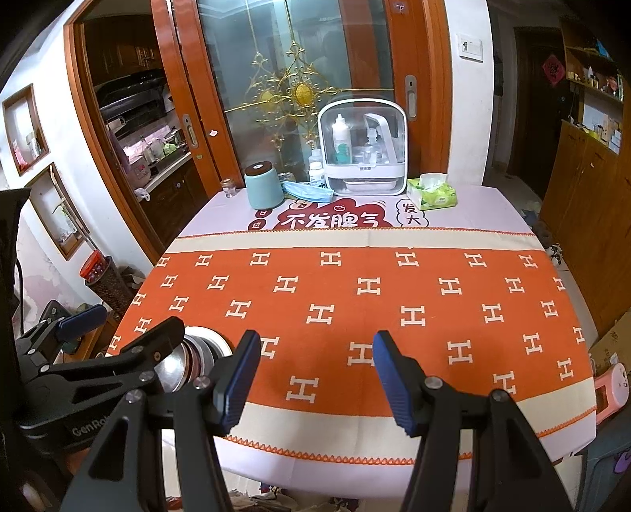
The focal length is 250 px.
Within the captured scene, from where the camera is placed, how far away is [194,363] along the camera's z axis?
310 millimetres

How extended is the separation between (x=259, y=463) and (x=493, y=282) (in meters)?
0.563

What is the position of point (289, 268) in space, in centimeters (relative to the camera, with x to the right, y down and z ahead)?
(-5.8, 2.7, 55.0)

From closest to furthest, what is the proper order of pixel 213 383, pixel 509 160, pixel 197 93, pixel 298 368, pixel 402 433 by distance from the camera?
1. pixel 213 383
2. pixel 402 433
3. pixel 298 368
4. pixel 197 93
5. pixel 509 160

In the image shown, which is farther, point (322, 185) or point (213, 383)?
point (322, 185)

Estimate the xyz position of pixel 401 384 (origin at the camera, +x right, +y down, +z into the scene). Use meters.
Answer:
(0.034, 0.051, 0.082)

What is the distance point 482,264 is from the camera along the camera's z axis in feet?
1.533

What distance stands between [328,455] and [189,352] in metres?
0.260

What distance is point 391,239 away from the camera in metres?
0.573

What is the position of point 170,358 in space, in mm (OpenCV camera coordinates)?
(-227, 156, 305)

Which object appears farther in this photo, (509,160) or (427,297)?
(509,160)

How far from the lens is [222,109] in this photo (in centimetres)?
73.1

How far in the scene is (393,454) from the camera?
0.242 metres

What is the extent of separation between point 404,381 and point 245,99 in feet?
3.064

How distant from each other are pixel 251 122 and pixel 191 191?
1238mm

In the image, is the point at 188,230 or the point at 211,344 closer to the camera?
the point at 211,344

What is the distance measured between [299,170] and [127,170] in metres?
1.092

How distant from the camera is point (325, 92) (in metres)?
0.670

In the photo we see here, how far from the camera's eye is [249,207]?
796 millimetres

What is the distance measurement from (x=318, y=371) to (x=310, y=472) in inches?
6.68

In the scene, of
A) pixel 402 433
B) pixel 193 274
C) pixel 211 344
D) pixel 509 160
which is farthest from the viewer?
pixel 509 160

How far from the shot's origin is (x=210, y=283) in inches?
21.65

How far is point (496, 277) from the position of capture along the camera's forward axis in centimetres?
43.3
